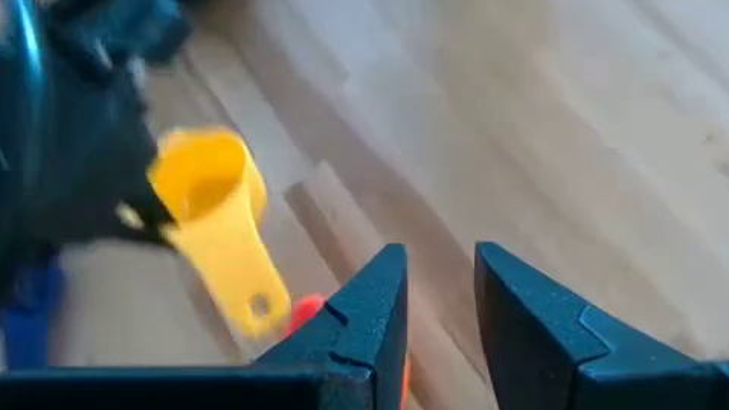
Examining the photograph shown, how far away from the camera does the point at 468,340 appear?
0.342 metres

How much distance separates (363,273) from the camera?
8.7cm

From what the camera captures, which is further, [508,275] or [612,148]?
[612,148]

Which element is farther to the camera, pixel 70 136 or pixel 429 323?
pixel 429 323

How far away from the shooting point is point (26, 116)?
0.167 meters

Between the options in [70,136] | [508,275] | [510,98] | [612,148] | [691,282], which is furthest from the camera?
[510,98]

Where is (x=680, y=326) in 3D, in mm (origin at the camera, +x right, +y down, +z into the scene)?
(208, 81, 312)

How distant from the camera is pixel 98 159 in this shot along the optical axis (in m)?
0.178

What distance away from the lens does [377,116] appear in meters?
0.395

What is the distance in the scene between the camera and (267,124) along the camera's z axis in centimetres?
41.5

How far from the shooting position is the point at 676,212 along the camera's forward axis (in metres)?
0.327

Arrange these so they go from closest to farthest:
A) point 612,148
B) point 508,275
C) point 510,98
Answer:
1. point 508,275
2. point 612,148
3. point 510,98

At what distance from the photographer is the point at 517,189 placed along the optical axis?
35.6 centimetres

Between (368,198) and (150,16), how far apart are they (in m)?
0.201

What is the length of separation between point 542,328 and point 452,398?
0.294 meters

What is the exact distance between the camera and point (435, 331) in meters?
0.349

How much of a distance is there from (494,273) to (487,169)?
0.947 ft

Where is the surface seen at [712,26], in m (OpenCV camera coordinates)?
(0.265, -0.135, 0.347)

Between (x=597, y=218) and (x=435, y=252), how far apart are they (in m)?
0.117

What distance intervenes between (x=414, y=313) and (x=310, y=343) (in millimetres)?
300

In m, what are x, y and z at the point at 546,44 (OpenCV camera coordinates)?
(0.145, -0.127, 0.375)

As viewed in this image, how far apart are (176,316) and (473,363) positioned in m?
0.229

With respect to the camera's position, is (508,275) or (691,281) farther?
(691,281)
